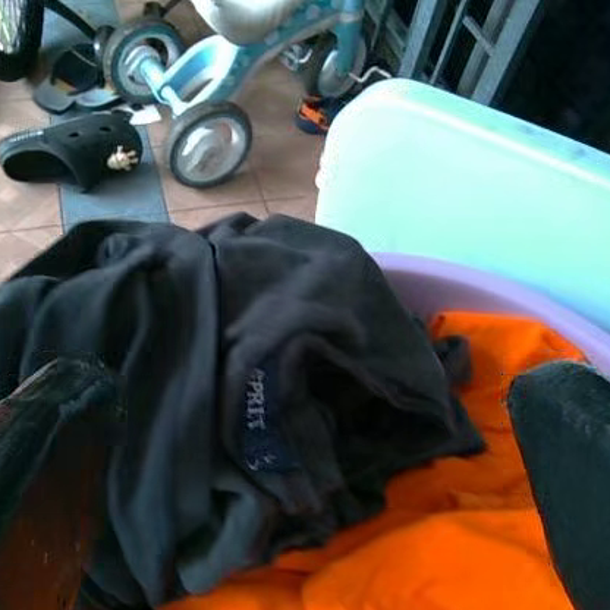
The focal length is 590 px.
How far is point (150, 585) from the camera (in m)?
0.203
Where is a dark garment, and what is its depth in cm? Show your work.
Pixel: (286, 387)
Opposite edges: (64, 240), (252, 565)
Size in the image = √((252 − 64)² + (565 − 240)²) = 375 px
Actual size ≈ 13.7 cm
Distance from the camera = focal length × actual size / size in the image = 590 × 13.7 / 375 = 21.6 cm
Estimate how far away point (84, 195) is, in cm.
106.9
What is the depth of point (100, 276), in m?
0.195
